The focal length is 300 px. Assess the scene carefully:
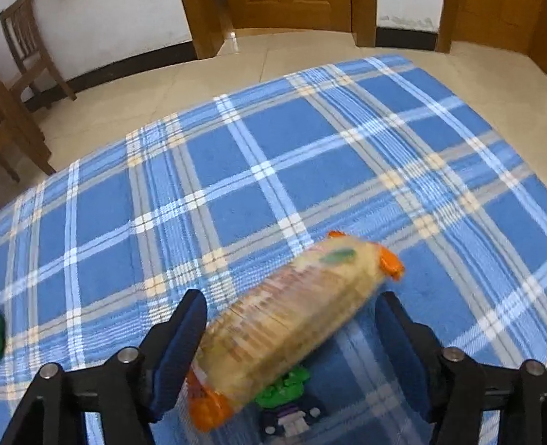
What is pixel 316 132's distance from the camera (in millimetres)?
206

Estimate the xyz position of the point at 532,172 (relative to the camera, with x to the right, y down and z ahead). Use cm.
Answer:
(19.3, -3.7, 15.9)

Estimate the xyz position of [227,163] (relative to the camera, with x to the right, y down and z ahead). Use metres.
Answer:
(-0.032, -0.040, 0.202)

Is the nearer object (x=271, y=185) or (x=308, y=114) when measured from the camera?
(x=271, y=185)

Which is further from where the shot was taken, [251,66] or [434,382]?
[251,66]

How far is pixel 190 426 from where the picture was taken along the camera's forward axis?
0.12m

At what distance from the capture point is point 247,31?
163.8cm

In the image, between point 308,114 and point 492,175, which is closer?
point 492,175

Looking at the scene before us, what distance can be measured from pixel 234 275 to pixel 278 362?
62 mm

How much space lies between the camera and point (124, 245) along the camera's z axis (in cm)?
17.8

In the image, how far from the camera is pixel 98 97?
1524 millimetres

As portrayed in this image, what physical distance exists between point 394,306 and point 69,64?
2229mm

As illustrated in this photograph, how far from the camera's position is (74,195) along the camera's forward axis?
21.5cm

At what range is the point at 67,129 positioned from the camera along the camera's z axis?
1402mm

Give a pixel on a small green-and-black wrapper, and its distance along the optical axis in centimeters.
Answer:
[289,399], 10.8 centimeters

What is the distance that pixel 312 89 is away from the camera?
0.777 feet

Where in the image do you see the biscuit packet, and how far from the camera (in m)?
[292, 329], 0.106 m

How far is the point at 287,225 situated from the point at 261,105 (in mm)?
119

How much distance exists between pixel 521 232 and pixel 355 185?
114mm
